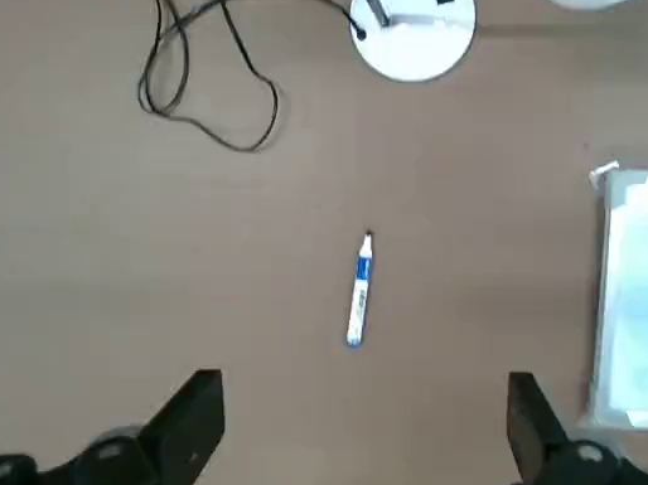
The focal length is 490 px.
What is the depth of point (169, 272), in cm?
58.1
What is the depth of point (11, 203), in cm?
58.3
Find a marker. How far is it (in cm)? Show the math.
Position in the image: (364, 255)
Edges: (353, 347), (368, 231)
Span in pixels = √((368 - 353)² + (347 - 231)²) = 117 px
Actual span ≈ 13.6 cm
Depth = focal length · actual span / span in pixels = 490 · 13.6 / 117 = 57.0 cm
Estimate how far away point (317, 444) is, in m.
0.586
